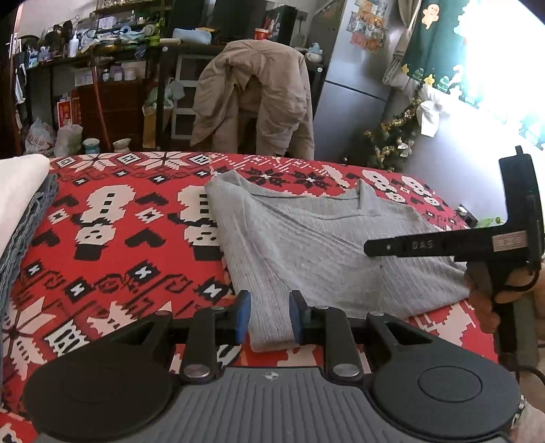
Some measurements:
[request] Is the fridge at pixel (x=354, y=78) at a shallower depth than the red patterned blanket at pixel (x=129, y=238)?
[reply] No.
[request] Could you work out the distance between point (x=220, y=317) and the grey ribbed sweater at pixel (x=306, y=245)? Answer in a sentence.
[reply] I get 19.0 centimeters.
[request] Does the beige coat at pixel (x=252, y=98) appear deeper in the image than point (x=97, y=227)?
[reply] Yes.
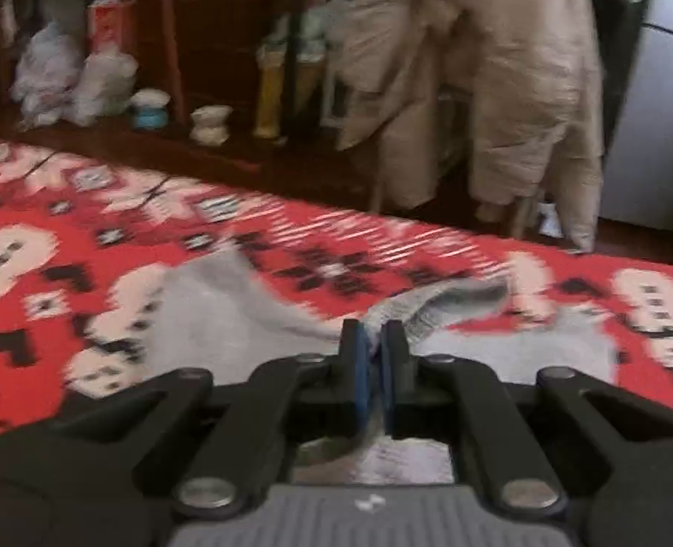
[request] Is the bedspread at pixel (x=21, y=274) at a shallower depth than the beige coat at pixel (x=480, y=60)?
[reply] Yes.
[request] Could you work out the distance between the bedspread at pixel (x=21, y=274) and point (x=594, y=228)? Answer in a sentence.
[reply] I get 105.1 centimeters.
[request] Does the garment at pixel (x=236, y=313) appear deeper in the image than point (x=436, y=255)?
[reply] No.
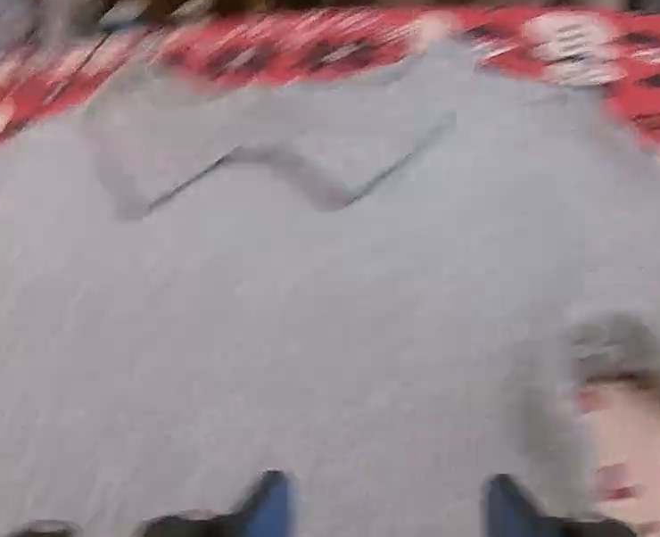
[request] Is point (x=65, y=460) at a shallower depth than point (x=492, y=232)?
[reply] Yes.
[request] Could you work out the distance between point (x=461, y=96) and point (x=459, y=397)? Answer in a sentence.
[reply] I get 22.4 centimeters.
[request] Does point (x=461, y=96) appear deeper in the image than point (x=459, y=397)?
[reply] Yes.
